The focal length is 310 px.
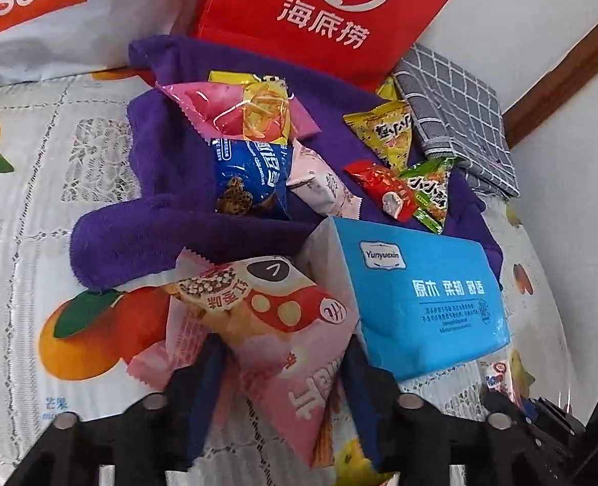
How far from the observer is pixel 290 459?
5.27 inches

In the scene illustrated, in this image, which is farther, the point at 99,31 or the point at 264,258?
the point at 99,31

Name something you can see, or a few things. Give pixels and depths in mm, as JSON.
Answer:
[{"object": "pink snack pack", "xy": [287, 357], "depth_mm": 102}]

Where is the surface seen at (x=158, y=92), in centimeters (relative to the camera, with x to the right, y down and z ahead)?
(-8.7, -9.7, 16.8)

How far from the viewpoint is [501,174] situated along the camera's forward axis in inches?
17.03

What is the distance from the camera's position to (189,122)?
0.567ft

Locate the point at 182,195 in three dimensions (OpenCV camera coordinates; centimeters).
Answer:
(-5.9, -2.5, 15.2)

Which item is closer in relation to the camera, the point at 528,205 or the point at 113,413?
the point at 113,413

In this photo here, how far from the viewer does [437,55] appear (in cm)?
41.5

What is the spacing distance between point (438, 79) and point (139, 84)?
1.407 ft

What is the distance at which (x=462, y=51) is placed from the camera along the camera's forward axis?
42.0 centimetres

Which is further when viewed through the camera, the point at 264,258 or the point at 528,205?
the point at 528,205

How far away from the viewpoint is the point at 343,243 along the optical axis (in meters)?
0.145

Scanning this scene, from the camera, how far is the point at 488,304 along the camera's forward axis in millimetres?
182

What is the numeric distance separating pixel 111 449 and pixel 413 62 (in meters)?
0.509

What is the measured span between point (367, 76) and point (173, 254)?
30.2 cm

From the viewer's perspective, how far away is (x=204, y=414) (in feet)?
0.256

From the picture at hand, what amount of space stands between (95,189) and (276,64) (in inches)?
8.26
